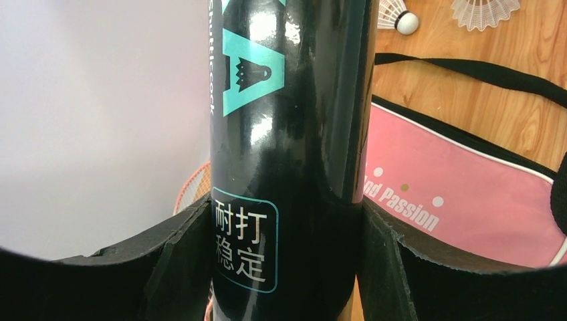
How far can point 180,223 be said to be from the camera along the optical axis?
0.10m

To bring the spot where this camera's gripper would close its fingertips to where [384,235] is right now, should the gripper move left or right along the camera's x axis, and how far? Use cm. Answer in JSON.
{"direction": "right", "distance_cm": 3.3}

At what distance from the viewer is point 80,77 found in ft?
1.90

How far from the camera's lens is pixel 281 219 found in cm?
9.4

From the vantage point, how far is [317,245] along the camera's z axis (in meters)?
0.10

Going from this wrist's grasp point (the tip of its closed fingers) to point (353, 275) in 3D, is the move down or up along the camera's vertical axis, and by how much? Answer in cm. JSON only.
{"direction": "down", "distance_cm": 2.7}

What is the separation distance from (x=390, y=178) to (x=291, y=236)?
0.832 ft

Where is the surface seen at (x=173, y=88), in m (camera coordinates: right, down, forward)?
(-0.278, -0.180, 0.693)

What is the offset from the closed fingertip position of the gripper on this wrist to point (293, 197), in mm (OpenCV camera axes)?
(3, -6, -57)

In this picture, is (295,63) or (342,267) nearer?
(295,63)

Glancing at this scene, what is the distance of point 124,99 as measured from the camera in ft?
2.07

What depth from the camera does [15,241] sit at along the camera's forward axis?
53.6 cm

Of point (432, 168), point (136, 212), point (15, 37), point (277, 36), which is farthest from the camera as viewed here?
point (136, 212)

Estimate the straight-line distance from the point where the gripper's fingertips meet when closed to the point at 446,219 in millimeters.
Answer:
188

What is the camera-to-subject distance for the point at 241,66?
8.8 centimetres

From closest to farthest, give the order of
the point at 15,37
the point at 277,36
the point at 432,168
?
the point at 277,36 < the point at 432,168 < the point at 15,37

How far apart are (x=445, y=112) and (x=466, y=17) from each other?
0.382 ft

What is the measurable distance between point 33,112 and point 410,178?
2.183ft

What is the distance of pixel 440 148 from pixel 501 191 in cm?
7.1

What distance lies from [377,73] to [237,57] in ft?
1.21

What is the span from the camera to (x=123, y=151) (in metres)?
0.64

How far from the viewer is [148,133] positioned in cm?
66.6

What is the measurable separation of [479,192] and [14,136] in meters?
0.73

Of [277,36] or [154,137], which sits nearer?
[277,36]

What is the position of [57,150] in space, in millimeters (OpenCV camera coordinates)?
(-458, -26, 566)

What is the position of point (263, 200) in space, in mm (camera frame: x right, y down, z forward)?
(-8, 12, 93)

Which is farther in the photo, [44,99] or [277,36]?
[44,99]
